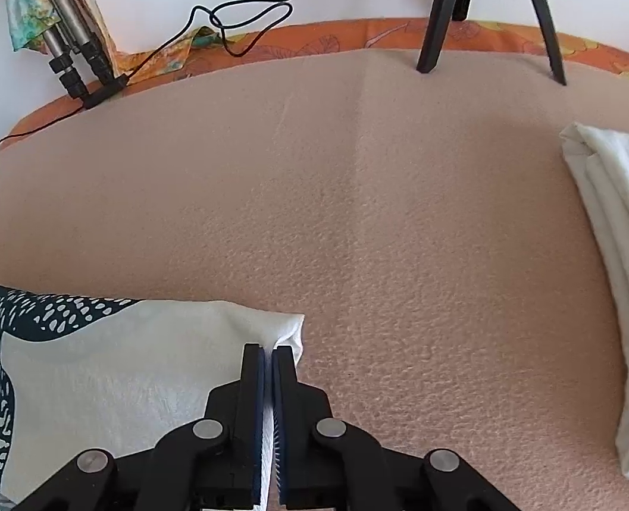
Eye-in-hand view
the depth at the spot at pixel column 340, row 11? Round it.
13 inches
What distance is the spot at pixel column 102, row 396 from the camera at? Round it.
5 inches
Tell me the distance from the camera to the spot at pixel column 78, row 160. Round it.
11 inches
What's the range from the camera to the spot at pixel column 31, row 474? Round it.
5 inches
